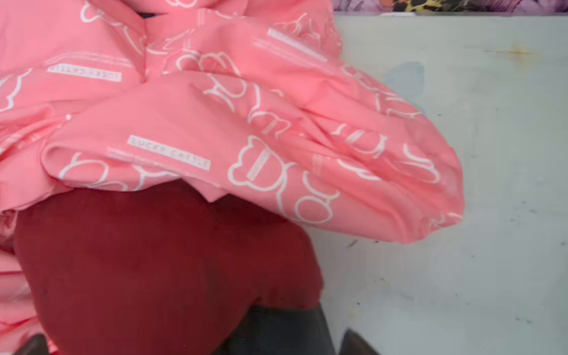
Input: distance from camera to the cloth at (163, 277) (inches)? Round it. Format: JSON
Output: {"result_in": 6}
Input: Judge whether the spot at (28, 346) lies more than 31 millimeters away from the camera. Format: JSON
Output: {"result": true}
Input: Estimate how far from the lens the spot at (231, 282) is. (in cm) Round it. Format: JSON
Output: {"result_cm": 16}
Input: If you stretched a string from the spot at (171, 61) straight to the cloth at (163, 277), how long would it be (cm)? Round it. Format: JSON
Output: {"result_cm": 12}
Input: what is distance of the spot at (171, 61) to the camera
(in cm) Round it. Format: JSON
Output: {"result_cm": 20}
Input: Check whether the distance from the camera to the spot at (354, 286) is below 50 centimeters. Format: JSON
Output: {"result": true}
